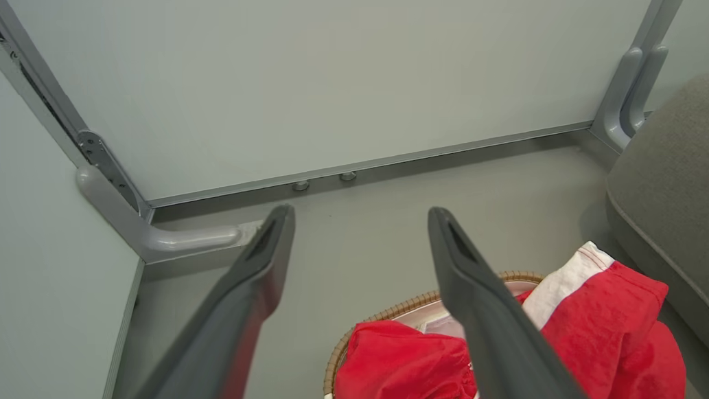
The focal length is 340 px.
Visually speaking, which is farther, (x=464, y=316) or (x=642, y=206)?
(x=642, y=206)

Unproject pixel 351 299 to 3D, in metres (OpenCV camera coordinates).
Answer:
(-0.004, 0.162, 0.543)

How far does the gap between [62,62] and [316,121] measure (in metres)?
0.36

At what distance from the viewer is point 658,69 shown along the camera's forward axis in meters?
0.66

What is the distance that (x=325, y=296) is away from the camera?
1.809ft

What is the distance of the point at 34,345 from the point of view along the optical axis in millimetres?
302

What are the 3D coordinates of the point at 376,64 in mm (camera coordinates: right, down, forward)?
(36, -216, 535)

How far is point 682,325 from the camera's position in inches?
18.40

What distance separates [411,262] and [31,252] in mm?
505

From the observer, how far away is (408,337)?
330 millimetres

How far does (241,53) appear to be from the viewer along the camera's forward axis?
0.47 metres

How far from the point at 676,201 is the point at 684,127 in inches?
3.61

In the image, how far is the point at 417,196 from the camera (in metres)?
0.70

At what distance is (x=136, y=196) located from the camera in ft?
1.92

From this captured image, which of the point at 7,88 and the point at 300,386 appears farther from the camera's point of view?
the point at 300,386

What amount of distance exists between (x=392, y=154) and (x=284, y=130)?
220 mm

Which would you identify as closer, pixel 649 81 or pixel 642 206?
pixel 642 206
